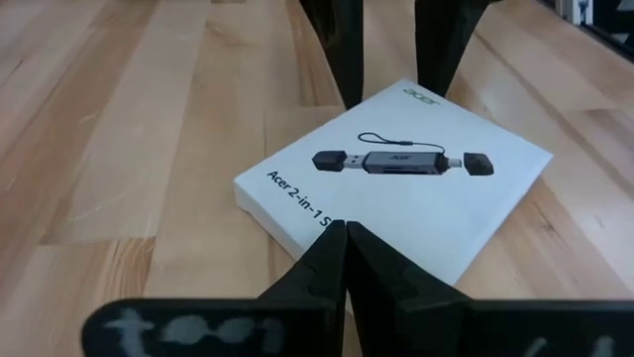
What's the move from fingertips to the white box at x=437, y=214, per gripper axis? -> Right: 3.3 centimeters, then up: 0.4 centimeters, then forward: 1.1 centimeters
